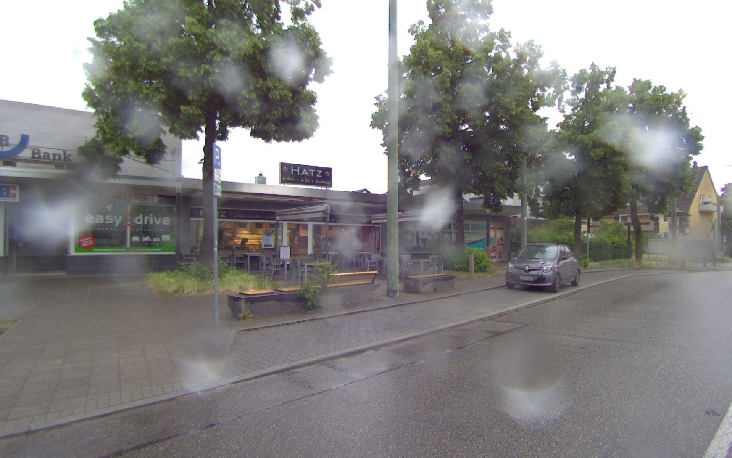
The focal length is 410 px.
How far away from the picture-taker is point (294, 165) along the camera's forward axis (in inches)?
796

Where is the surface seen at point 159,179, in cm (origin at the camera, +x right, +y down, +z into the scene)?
(-840, -193, 1686)

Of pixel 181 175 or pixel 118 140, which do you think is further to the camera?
pixel 181 175

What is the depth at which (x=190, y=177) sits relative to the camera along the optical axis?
690 inches

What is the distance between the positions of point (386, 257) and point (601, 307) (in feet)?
17.8

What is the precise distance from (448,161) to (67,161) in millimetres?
15506

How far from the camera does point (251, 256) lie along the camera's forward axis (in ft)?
66.1

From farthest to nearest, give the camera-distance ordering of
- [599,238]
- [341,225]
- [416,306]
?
[599,238] → [341,225] → [416,306]

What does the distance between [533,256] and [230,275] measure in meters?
9.72

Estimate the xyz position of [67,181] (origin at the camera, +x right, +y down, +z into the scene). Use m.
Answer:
(-11.29, -1.73, 15.71)

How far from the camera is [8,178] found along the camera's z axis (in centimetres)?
1479

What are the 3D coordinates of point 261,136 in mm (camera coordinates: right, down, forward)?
(-4129, -3484, 16402)

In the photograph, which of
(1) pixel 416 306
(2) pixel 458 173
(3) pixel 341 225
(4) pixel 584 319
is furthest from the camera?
(3) pixel 341 225

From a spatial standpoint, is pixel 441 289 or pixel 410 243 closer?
pixel 441 289

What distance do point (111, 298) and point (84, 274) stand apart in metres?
6.90

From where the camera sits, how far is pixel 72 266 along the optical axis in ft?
54.0

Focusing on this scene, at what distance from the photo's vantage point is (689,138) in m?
26.3

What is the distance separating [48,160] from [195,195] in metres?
5.44

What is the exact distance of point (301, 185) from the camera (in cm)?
2013

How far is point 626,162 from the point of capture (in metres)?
25.9

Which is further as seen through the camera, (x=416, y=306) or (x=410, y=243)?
(x=410, y=243)

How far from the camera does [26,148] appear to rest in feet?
51.0

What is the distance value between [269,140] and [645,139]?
65.0 feet
